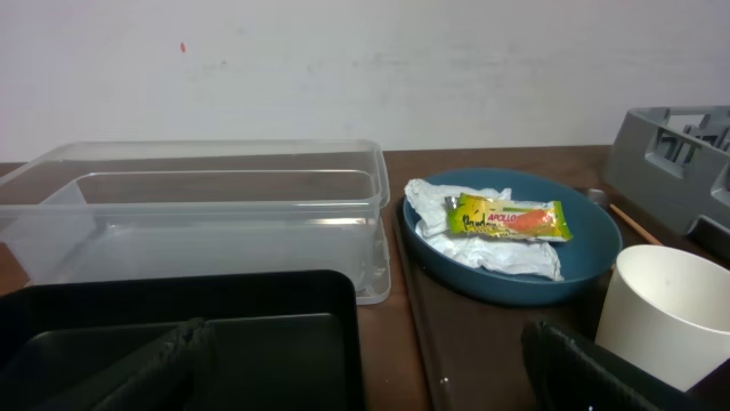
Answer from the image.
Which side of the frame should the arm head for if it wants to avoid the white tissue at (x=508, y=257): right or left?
Left.
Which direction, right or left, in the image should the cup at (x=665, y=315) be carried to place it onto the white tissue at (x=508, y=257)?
Left.
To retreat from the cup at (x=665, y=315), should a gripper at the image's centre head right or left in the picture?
Left.
